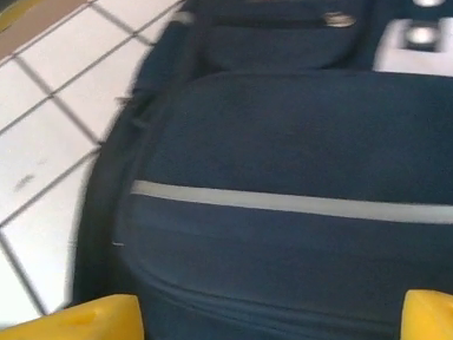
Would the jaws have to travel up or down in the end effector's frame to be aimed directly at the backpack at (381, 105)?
down
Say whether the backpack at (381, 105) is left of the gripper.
No.
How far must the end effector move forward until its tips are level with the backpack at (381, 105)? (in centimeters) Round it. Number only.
18
